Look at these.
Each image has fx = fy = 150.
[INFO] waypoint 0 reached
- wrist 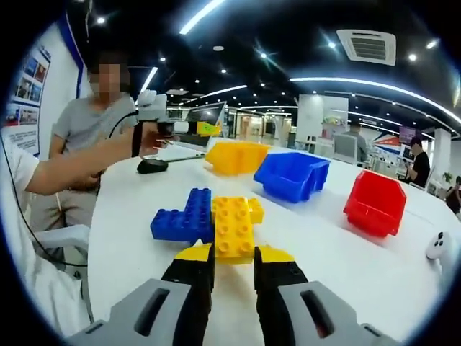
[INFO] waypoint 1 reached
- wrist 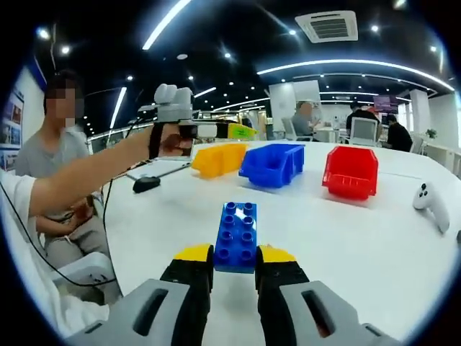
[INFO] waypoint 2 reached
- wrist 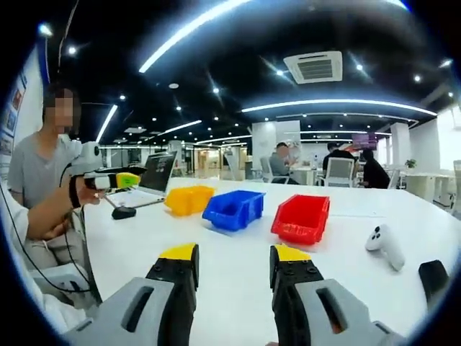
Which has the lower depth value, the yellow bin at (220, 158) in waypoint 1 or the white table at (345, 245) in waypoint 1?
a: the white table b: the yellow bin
a
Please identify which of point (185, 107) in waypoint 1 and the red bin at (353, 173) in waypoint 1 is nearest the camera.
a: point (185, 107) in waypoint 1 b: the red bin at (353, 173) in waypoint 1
a
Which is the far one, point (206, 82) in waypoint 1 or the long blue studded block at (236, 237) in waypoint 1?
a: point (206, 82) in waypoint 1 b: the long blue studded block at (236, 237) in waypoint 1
a
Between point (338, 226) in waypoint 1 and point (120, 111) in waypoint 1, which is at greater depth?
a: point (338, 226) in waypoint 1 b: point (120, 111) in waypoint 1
b
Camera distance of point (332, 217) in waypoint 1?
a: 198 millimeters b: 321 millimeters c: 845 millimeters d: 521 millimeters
a
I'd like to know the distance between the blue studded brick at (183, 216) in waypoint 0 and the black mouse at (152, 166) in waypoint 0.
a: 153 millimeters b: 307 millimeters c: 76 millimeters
b
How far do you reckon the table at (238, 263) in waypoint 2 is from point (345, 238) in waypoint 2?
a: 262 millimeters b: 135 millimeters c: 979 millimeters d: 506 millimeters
a
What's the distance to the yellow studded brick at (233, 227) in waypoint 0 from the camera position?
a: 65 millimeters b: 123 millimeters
b
